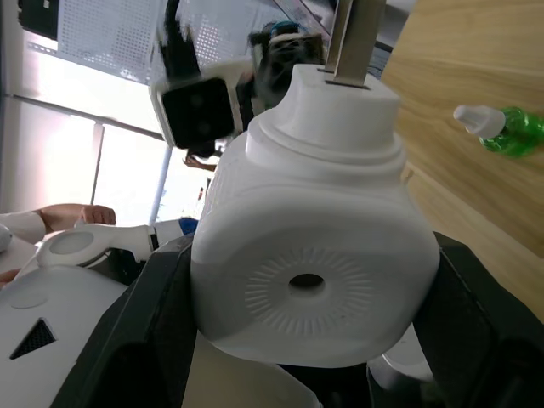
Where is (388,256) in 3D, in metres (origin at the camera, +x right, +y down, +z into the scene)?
(0.025, 0.011, 0.071)

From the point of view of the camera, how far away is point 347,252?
2.82 inches

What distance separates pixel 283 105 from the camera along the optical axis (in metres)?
0.079

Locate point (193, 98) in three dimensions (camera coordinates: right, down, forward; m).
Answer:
(-0.048, -0.065, 0.202)

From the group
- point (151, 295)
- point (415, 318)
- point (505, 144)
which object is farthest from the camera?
point (505, 144)

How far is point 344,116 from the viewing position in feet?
0.216

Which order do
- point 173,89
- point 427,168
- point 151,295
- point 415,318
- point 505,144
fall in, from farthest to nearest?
point 427,168 → point 505,144 → point 173,89 → point 415,318 → point 151,295

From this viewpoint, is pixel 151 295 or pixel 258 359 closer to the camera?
pixel 151 295

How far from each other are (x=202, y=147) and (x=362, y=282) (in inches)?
6.26

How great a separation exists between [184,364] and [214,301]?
15 mm

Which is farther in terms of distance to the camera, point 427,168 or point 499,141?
point 427,168

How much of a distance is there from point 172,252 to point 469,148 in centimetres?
42.8

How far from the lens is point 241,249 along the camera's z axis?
0.070 meters

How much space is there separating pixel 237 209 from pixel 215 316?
32 mm

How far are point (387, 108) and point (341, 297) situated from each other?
0.045m

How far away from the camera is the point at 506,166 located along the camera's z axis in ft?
1.155

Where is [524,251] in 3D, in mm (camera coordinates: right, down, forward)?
(245, 45, 317)

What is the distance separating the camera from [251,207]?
0.066 meters

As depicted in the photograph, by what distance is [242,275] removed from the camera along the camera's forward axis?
2.95 inches

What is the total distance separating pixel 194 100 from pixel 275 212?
0.159 m

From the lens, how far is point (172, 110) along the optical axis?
203mm

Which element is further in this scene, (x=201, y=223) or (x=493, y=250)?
(x=493, y=250)

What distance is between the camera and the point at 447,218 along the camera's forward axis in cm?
42.0
